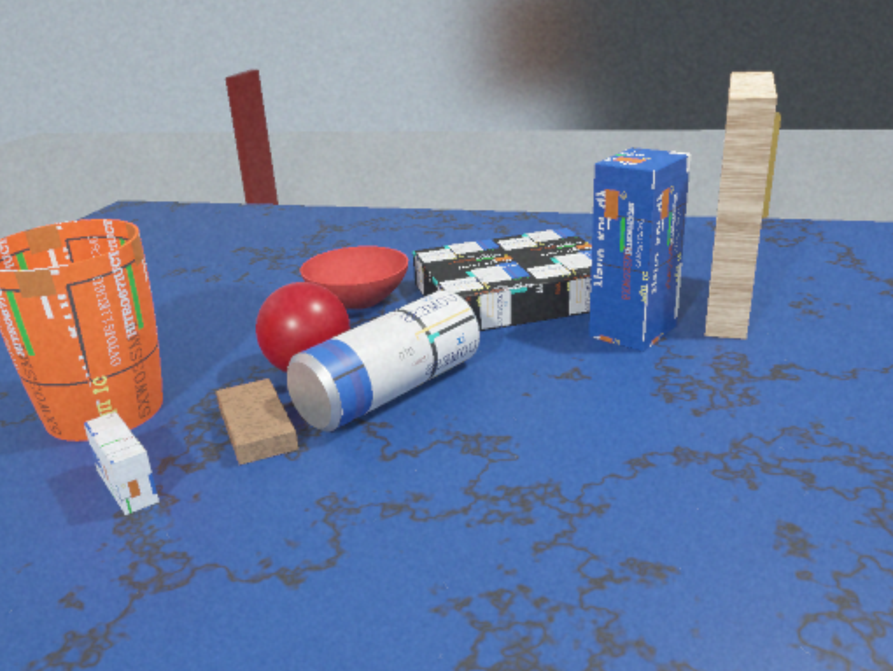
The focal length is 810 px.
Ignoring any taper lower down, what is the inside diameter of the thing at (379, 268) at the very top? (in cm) 8.9
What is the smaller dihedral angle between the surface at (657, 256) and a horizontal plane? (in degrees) 90
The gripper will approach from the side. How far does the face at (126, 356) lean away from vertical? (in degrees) 5
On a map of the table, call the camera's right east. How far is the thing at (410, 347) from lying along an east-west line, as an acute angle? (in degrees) 46
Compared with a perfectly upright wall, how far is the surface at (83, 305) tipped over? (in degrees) 2
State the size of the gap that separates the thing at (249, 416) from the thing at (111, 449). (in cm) 5.1
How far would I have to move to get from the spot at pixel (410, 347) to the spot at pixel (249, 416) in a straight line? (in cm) 11.1
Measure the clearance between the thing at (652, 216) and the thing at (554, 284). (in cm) 1.1
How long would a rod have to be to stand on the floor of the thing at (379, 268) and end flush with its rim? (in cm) 3.0
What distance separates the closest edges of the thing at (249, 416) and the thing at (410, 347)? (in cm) 0.7
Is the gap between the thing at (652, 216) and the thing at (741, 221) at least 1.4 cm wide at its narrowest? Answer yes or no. Yes
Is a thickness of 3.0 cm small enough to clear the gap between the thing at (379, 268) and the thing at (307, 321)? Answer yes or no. Yes
